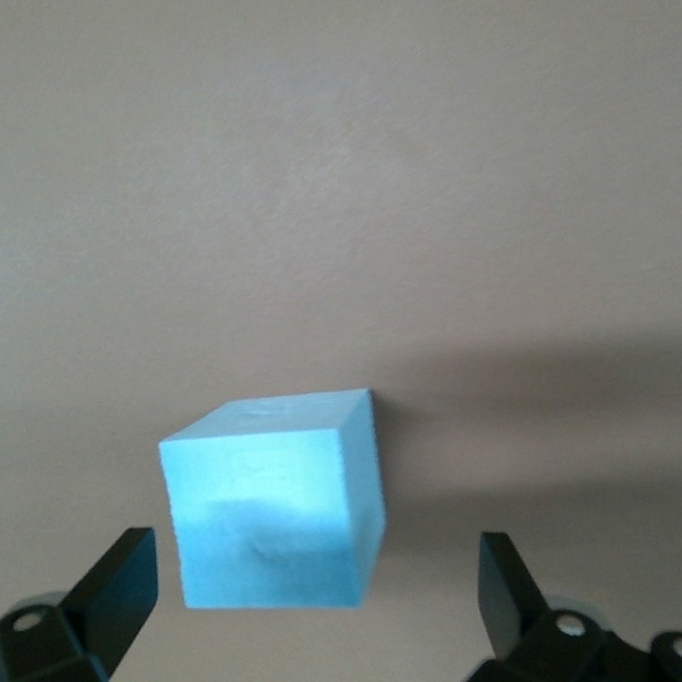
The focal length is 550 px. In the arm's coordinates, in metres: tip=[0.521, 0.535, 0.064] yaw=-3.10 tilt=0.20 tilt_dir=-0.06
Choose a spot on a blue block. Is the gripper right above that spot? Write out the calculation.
Blue block: pixel (274, 476)
Where the gripper would land: (322, 543)
Offset right in the image: about -0.013 m
Offset up in the image: about 0.021 m
Image right, in the arm's axes = (cos(yaw), sin(yaw)) = (cos(-3.10), sin(-3.10)) = (-0.999, -0.042)
Image up, in the arm's axes = (-sin(yaw), cos(yaw)) = (0.042, -0.999)
Move = offset right * image right + offset up * image up = -0.013 * (-0.999, -0.042) + 0.021 * (0.042, -0.999) = (0.014, -0.020) m
Goal = tip + move = (0.521, 0.535) + (0.014, -0.020) = (0.535, 0.515) m
Length of the move = sqrt(0.014^2 + (-0.020)^2) = 0.024 m
Lined up (within 0.02 m)? 0.024 >= 0.02, so no
